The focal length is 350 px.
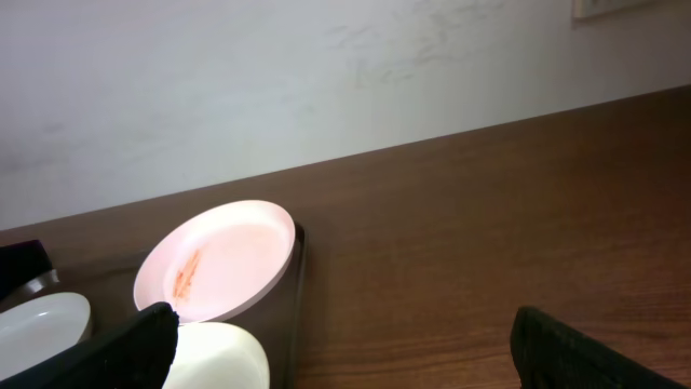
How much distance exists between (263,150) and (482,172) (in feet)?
1.201

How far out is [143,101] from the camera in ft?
1.942

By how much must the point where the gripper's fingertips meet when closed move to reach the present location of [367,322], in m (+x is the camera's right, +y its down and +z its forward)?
(0.022, 0.077, 0.208)

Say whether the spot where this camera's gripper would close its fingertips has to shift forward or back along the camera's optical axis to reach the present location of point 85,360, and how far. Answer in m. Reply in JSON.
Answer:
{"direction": "back", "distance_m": 0.031}

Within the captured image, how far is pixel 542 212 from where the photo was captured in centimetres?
37.4

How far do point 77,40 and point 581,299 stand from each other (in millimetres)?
742

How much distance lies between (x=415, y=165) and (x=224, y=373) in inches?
14.84

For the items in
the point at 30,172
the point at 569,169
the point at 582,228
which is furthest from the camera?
the point at 30,172

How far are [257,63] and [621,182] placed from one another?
1.677 feet

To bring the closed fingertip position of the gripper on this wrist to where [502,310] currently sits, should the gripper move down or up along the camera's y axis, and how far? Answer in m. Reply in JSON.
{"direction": "down", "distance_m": 0.060}

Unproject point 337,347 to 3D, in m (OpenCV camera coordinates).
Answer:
(-0.004, 0.127, 0.288)

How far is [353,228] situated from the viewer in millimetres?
431

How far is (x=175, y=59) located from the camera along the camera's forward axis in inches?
21.84

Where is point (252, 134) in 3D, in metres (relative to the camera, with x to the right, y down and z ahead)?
(-0.158, -0.102, 0.612)

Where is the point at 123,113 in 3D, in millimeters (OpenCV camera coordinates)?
(-381, -138, 605)

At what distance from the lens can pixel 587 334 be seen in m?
0.248

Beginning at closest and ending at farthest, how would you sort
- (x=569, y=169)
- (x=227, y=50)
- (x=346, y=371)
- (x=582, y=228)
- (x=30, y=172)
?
(x=346, y=371) → (x=582, y=228) → (x=569, y=169) → (x=227, y=50) → (x=30, y=172)

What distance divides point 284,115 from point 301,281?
321mm

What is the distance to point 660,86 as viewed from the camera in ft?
1.768

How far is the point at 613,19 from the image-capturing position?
49.7 centimetres

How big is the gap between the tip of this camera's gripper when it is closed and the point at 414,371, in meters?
0.194

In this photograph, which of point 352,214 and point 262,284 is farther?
point 352,214

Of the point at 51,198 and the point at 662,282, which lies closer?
the point at 662,282

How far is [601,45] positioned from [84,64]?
2.647 feet

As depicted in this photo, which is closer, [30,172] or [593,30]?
[593,30]

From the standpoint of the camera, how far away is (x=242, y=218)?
0.469m

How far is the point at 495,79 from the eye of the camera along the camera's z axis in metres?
0.544
